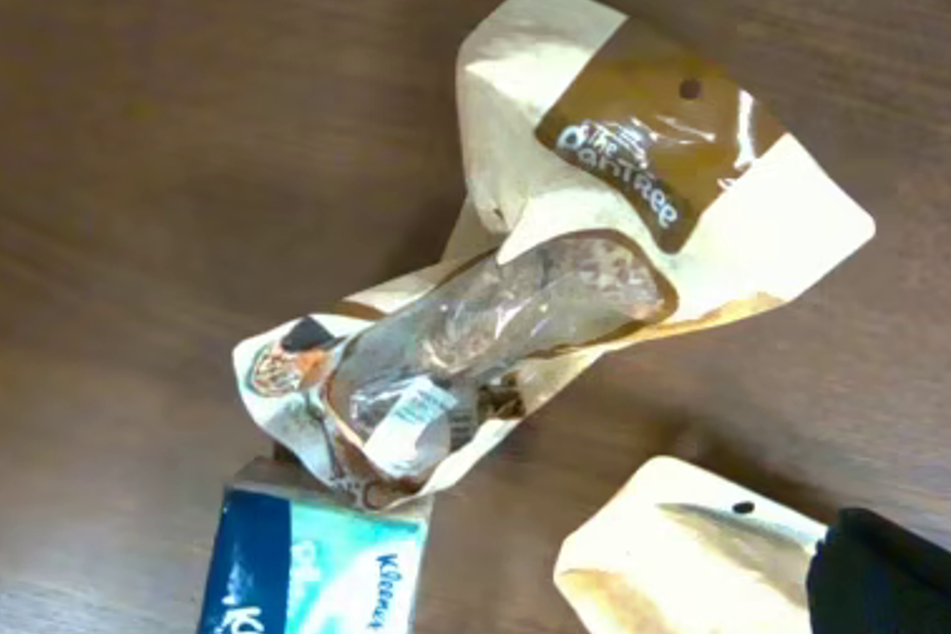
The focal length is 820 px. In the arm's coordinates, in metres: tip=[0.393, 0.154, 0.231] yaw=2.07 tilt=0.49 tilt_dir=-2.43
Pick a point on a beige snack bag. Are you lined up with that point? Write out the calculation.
Beige snack bag: at (657, 217)
Going straight down, the gripper lands at: (474, 379)
Gap right in the picture ≈ 0.064 m
Gap up in the picture ≈ 0.059 m
Picture right, in the arm's axes = (cos(yaw), sin(yaw)) = (cos(2.07), sin(2.07)) = (-0.479, 0.878)
Picture up, in the arm's axes = (-sin(yaw), cos(yaw)) = (-0.878, -0.479)
Move = gap right × picture right + gap up × picture up = 0.064 × (-0.479, 0.878) + 0.059 × (-0.878, -0.479) = (-0.082, 0.028) m
Goal = tip + move = (0.393, 0.154) + (-0.082, 0.028) = (0.311, 0.182) m
Length of the move = √((-0.082)² + 0.028²) = 0.087 m
Lined up (within 0.02 m)? 0.087 ≥ 0.02, so no
